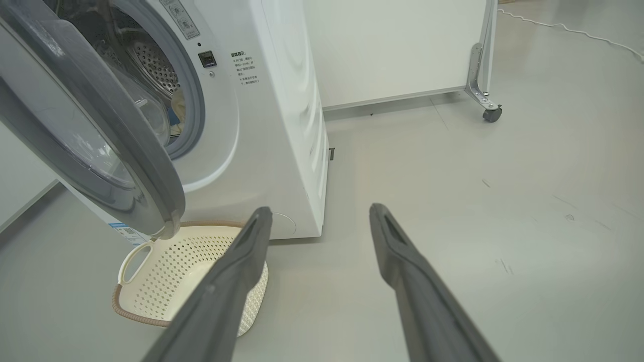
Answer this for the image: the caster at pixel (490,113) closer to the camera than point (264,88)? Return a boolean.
False
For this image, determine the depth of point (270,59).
Close to 37.0cm.
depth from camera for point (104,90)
I'd estimate 20.7cm.
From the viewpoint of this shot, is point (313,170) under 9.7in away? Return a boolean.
False
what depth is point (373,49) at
Close to 93.7cm.
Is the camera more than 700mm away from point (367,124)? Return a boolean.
True
